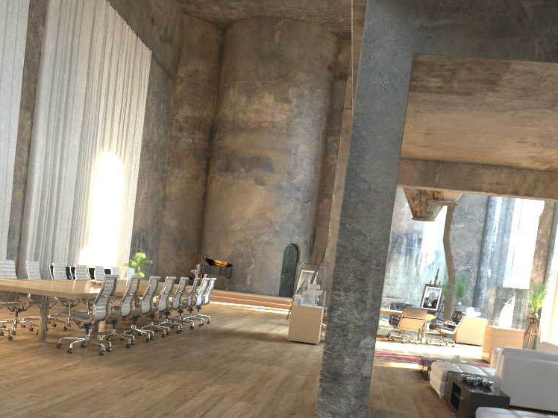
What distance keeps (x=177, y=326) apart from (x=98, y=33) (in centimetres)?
1146

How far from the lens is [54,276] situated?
10797 millimetres

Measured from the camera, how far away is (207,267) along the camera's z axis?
2575 centimetres

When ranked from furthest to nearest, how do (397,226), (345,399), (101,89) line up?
(397,226) → (101,89) → (345,399)

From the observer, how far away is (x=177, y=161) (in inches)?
1119

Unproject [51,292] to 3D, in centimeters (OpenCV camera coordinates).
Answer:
(-270, 98, 762)

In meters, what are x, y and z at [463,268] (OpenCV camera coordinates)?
(5.39, 1.76, 19.41)

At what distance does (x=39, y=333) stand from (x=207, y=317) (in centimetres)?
632

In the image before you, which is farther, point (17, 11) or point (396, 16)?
point (17, 11)

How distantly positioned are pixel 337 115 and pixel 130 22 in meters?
10.2

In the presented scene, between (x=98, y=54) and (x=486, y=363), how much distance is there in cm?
1405

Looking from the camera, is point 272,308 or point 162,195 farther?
point 162,195

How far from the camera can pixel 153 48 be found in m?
25.3

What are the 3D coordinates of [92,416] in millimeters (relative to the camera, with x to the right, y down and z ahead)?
(-1458, 1602, 4877)

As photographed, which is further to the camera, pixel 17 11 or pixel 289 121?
pixel 289 121

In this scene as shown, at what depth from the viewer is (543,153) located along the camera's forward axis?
11.8m

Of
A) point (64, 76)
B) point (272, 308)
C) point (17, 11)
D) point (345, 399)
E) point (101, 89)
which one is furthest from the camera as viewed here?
point (272, 308)

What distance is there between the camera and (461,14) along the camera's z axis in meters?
5.90

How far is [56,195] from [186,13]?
13.6m

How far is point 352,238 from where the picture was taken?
228 inches

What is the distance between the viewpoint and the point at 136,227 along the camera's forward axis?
2493cm

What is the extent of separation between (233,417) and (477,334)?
13129 mm

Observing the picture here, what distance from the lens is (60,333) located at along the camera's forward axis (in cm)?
959
